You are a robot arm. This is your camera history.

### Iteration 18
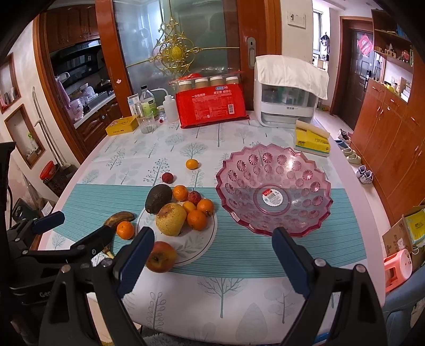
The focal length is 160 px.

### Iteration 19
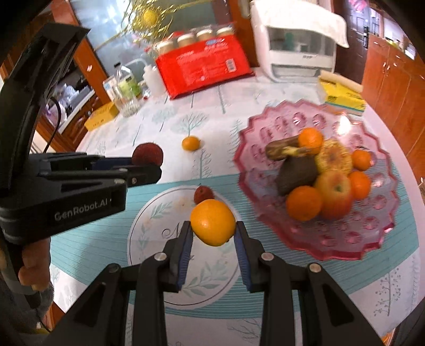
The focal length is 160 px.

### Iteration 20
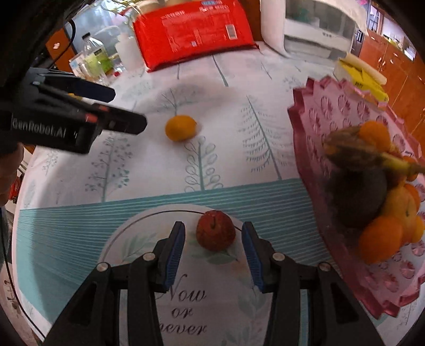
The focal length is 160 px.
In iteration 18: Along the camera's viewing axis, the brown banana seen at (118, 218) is 0.355 m out.
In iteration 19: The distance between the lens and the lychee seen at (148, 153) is 0.142 m.
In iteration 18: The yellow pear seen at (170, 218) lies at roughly 0.308 m from the camera.
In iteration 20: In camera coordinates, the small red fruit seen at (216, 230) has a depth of 0.116 m.
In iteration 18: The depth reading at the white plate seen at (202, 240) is 0.337 m.
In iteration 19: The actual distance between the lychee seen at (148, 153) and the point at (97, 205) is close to 0.086 m.
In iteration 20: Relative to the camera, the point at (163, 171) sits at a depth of 0.175 m.
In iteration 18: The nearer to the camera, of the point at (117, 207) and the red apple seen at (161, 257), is the red apple seen at (161, 257).
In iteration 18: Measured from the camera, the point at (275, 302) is 0.230 m away.
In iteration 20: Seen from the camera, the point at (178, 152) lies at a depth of 0.184 m.
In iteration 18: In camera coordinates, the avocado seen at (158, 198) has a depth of 0.367 m.
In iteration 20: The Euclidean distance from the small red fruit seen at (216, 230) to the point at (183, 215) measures 0.046 m.
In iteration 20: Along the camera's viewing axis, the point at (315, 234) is 0.129 m out.
